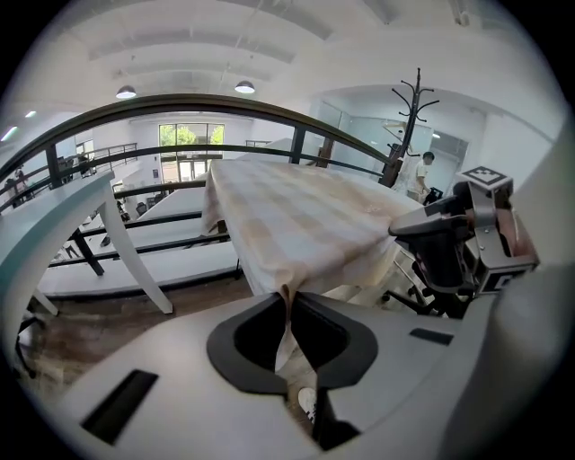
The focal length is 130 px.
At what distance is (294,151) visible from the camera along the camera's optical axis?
2.416ft

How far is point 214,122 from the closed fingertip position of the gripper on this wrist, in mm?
6967

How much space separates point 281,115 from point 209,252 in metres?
0.951

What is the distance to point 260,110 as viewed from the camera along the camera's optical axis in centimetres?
50.5

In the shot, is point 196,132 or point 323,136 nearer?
point 323,136

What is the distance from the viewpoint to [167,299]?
1.791ft

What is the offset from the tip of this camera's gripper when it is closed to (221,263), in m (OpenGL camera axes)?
(-0.427, -0.178, -0.716)

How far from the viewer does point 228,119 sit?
15.140ft

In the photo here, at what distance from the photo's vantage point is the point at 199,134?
4.500 m

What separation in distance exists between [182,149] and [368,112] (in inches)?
179.45

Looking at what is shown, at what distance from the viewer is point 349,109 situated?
2.991m

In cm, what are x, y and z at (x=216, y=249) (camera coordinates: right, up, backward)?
(-50.2, -15.2, -91.4)

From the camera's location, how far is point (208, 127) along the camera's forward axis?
453.4 centimetres

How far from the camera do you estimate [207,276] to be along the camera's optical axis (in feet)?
2.455

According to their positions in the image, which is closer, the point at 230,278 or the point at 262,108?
the point at 262,108

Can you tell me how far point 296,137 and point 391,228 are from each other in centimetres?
74.8

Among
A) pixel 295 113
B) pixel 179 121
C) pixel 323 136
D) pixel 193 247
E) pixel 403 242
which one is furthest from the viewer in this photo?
pixel 179 121

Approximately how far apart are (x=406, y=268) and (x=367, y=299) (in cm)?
84.0

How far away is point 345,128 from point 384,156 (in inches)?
138.10

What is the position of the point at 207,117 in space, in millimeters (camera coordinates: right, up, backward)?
(-3200, 4612, -4208)

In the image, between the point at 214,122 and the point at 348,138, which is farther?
the point at 214,122

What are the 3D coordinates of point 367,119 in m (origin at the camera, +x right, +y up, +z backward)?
(2.398, 3.188, -2.936)

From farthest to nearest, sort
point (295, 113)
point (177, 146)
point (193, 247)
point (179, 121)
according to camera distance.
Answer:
point (179, 121) > point (193, 247) > point (295, 113) > point (177, 146)

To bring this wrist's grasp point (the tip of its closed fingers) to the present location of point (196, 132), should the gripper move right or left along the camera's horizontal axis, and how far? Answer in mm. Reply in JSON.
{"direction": "left", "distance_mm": 3766}

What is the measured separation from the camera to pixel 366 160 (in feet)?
10.042

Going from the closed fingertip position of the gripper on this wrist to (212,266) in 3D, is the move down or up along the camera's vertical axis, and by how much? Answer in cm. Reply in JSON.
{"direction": "down", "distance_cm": 19.0}

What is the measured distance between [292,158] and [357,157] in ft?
11.538
